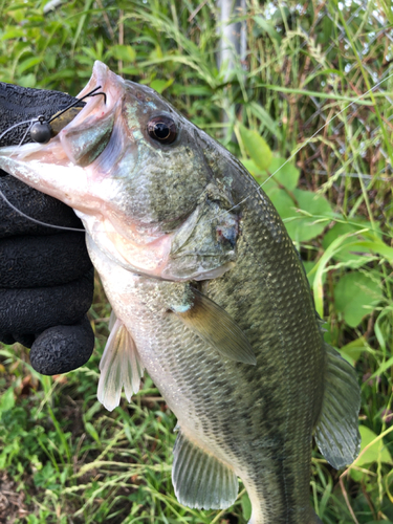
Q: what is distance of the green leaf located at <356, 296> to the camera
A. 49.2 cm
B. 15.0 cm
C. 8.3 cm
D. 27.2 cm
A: A. 49.2 cm
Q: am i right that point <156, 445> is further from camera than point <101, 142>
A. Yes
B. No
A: A. Yes
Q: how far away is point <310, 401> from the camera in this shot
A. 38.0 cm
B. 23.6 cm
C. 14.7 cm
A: A. 38.0 cm
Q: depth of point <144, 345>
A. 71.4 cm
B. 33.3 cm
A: B. 33.3 cm
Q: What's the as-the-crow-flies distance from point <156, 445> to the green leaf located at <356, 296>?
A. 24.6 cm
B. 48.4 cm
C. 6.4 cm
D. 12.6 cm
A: A. 24.6 cm
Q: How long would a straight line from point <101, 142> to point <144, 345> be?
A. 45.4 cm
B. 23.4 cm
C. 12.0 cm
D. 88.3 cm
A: C. 12.0 cm
